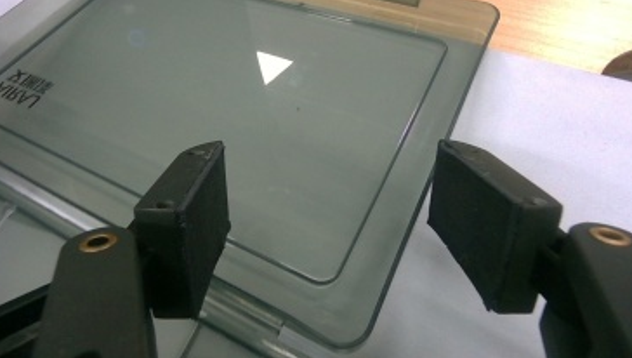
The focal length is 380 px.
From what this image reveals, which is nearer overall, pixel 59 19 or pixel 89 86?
pixel 89 86

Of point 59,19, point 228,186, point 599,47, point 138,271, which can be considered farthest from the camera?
point 59,19

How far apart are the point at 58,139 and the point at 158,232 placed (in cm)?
12.8

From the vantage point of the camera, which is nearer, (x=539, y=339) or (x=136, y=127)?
(x=539, y=339)

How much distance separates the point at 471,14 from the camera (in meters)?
0.174

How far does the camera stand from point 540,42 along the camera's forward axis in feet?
0.557

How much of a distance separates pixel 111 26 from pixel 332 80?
0.399 ft

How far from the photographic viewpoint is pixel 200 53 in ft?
0.554

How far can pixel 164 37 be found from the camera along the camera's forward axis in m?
0.177

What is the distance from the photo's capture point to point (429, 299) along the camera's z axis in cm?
11.6

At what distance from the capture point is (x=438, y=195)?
10.1 centimetres

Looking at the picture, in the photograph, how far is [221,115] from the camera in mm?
153

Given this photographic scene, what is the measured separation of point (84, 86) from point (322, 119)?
117 mm

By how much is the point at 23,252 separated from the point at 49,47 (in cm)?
10.9

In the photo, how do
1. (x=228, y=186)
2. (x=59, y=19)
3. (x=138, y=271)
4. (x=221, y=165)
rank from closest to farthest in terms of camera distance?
(x=138, y=271), (x=221, y=165), (x=228, y=186), (x=59, y=19)

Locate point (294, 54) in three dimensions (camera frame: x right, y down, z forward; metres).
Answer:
(-0.009, -0.053, 0.160)

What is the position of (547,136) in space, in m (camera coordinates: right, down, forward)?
(0.078, -0.014, 0.130)

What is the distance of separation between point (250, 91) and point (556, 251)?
121 mm

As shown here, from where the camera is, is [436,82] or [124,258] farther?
[436,82]

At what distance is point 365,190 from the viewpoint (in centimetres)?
13.1

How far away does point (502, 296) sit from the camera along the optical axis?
79 mm

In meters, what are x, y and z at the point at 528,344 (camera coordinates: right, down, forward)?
(0.060, 0.046, 0.107)

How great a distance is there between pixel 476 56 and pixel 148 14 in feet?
0.509
